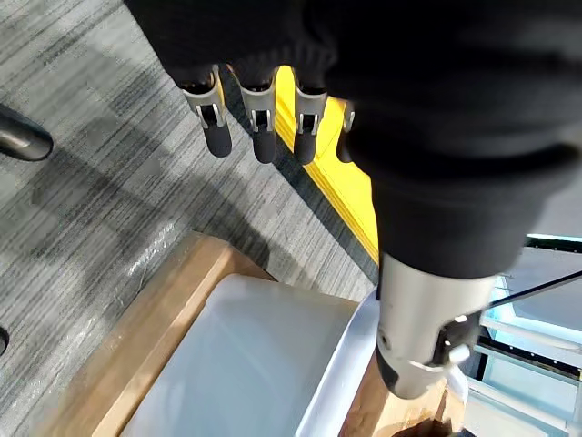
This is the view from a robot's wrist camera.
**From this vantage point, how far off is the wooden pallet at (136, 355)? Round it. Spell it out.**
Nineteen inches

**How far does the spot at (79, 48) lie from the point of view of this shot? Round it. Spell it out.**
Eighteen inches

**Find the depth of the spot at (198, 251). Round it. Spell it out.**
Twenty-two inches

